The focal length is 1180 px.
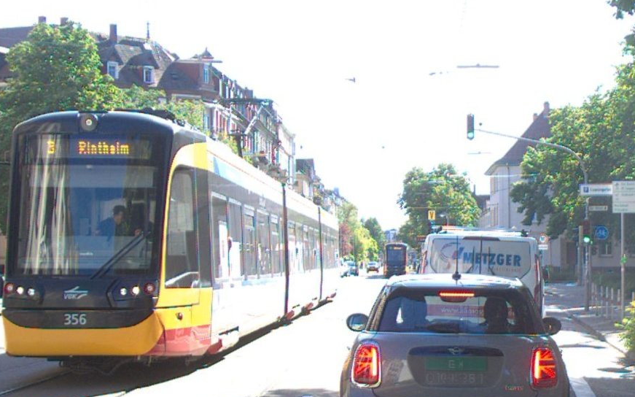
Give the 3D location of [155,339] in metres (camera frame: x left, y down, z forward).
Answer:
(2.08, 1.75, 15.61)

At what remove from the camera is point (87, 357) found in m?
16.2

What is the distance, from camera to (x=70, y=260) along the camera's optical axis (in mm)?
16001

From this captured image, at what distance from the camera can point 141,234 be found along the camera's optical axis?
17.0 m

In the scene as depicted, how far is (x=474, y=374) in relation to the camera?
8221mm

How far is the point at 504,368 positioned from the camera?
8233mm

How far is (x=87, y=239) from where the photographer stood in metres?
16.4

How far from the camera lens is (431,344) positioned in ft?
27.0

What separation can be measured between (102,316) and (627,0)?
30.6 feet

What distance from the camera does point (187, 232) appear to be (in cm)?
1711

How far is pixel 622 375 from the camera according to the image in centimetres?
1716

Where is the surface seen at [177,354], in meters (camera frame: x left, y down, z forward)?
(1.93, 2.07, 16.71)

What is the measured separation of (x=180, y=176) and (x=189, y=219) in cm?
100

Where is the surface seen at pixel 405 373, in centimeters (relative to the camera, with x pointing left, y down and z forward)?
(-62, 117, 825)

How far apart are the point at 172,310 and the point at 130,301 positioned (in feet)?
1.92

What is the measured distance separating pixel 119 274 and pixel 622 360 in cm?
902

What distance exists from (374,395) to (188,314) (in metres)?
8.33

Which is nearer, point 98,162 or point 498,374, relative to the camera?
point 498,374

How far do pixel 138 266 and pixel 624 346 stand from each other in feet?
38.0
